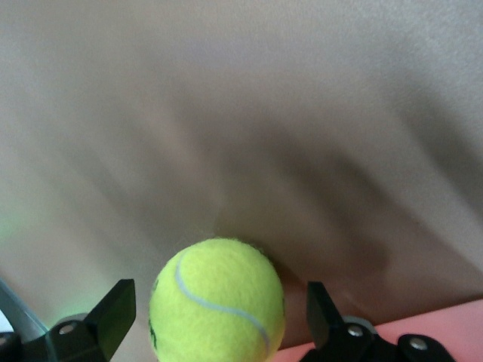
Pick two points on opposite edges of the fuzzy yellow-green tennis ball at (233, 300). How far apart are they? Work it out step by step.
Actual span ≈ 6.1 cm
Opposite edges: (150, 300), (283, 300)
Apparent span = 283 - 150 = 133 px
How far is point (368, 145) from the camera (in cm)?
12.2
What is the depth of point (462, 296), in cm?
13.1
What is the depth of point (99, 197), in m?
0.195
